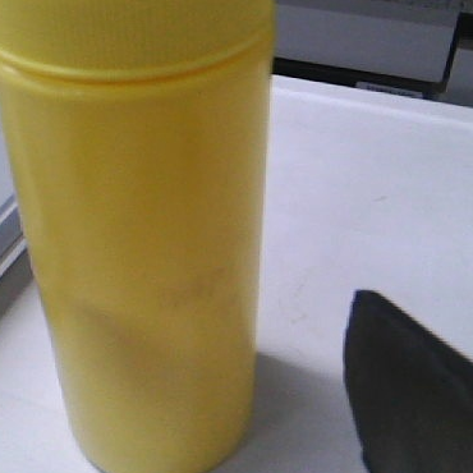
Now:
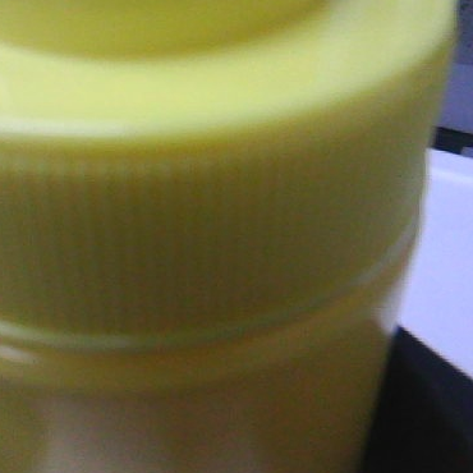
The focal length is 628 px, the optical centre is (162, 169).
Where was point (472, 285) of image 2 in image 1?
[357, 175]
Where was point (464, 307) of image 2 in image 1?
[351, 189]
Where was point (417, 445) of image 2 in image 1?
on the gripper
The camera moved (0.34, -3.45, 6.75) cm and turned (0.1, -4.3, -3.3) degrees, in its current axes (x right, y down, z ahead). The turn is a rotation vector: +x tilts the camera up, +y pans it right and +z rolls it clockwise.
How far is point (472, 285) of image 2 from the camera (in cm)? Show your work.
In image 1: (357, 175)
Lens distortion: small
Without the rotation = (357, 175) rotated by (-0.1, 4.3, 3.3) degrees = (409, 189)
Parallax in y = 189 - 285 = -96 px
Pixels from centre = 189 - 169 = 20 px
Depth = (focal length * move down - pixels from centre * move ahead) / parallax = (628 * (-3.45) - 20 * 6.75) / (-96) = (-2166.6 - 135) / (-96) = -2301.6 / (-96) = 24.0 cm
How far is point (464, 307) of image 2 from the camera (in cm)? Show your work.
In image 1: (351, 189)
Lens distortion: small
Without the rotation = (351, 189) rotated by (-0.1, 4.3, 3.3) degrees = (402, 203)
Parallax in y = 203 - 307 = -104 px
Pixels from centre = 203 - 169 = 34 px
Depth = (focal length * move down - pixels from centre * move ahead) / parallax = (628 * (-3.45) - 34 * 6.75) / (-104) = (-2166.6 - 229.5) / (-104) = -2396.1 / (-104) = 23.0 cm
